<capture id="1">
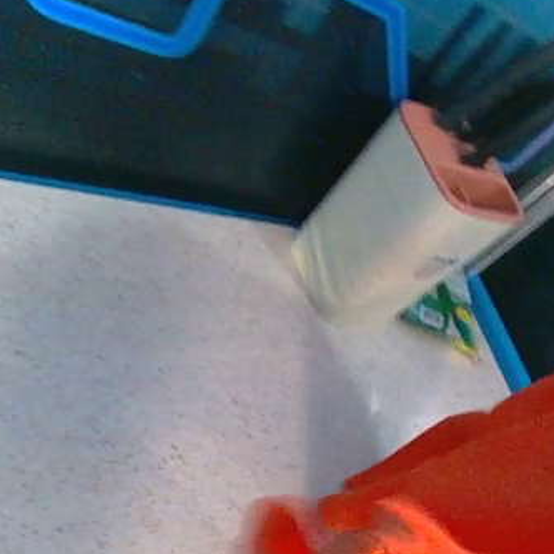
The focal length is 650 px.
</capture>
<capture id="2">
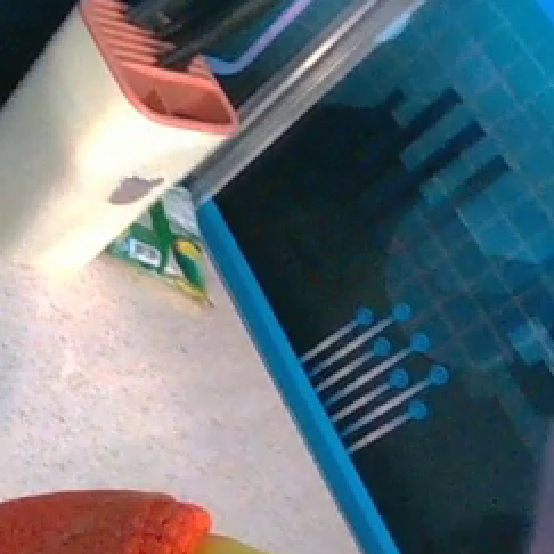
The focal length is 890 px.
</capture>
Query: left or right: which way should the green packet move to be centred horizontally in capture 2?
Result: right
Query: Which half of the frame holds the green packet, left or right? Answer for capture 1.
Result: right
